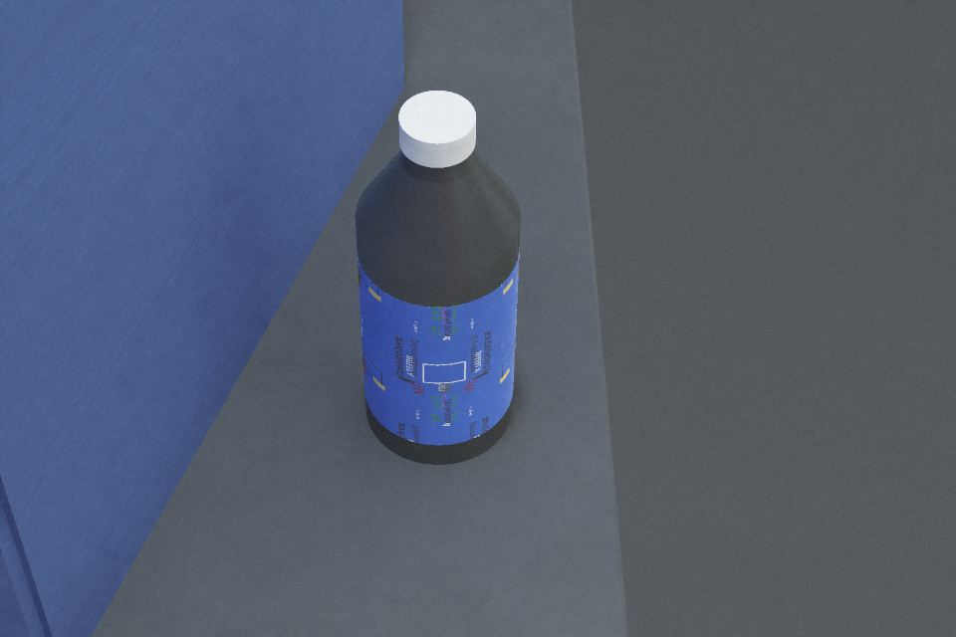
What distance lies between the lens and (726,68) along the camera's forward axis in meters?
2.20

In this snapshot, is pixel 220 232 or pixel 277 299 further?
pixel 277 299

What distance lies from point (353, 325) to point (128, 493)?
6.27 inches

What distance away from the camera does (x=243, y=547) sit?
31.04 inches

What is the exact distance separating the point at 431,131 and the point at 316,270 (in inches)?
8.39

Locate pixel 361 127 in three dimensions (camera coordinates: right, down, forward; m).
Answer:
(-0.059, -0.098, 0.929)

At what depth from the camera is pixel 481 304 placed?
0.74 metres

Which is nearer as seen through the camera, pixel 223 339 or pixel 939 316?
pixel 223 339

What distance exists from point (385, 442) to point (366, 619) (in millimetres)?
91

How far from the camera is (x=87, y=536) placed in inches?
28.58

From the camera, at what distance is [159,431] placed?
771 millimetres

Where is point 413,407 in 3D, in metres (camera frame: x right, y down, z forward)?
(-0.028, 0.039, 0.789)

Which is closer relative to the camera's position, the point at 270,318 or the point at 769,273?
the point at 270,318

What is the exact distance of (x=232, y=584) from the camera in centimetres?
77.6

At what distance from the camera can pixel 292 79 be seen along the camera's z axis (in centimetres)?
81.1

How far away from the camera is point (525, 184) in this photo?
36.81 inches

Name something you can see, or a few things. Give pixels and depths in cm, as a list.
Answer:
- bottle (438,289): 72.7 cm

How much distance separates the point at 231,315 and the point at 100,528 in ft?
0.41
